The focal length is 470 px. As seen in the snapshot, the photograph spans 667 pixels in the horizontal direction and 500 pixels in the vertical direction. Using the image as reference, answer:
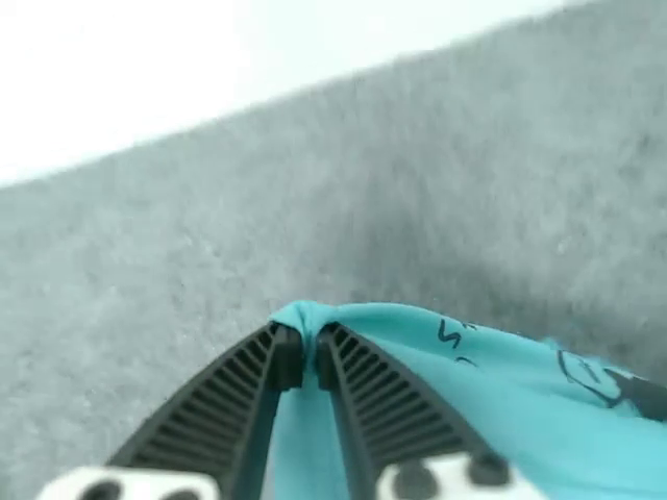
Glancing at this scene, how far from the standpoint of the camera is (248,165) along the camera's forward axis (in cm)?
34.3

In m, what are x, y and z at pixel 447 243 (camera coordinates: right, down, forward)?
(0.077, -0.005, 0.316)

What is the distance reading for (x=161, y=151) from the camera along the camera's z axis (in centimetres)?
35.0

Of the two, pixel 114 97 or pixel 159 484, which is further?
pixel 114 97

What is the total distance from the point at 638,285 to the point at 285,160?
24.9 cm

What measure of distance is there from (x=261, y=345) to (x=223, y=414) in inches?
1.03

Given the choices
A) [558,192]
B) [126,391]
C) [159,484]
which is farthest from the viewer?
[558,192]

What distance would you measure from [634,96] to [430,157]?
0.531 feet

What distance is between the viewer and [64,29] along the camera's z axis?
0.27 metres

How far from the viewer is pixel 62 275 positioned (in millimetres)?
318

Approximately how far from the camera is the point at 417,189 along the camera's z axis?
1.086ft

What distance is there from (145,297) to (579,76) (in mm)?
355

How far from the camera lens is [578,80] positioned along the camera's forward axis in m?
0.36

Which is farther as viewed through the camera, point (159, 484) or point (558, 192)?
point (558, 192)

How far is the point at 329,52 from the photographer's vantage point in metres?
0.35

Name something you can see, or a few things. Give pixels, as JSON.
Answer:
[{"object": "teal shirt", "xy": [500, 384]}]

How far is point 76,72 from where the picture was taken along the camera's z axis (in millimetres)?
292

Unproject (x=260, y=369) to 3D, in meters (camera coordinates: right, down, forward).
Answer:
(-0.017, 0.027, 0.110)
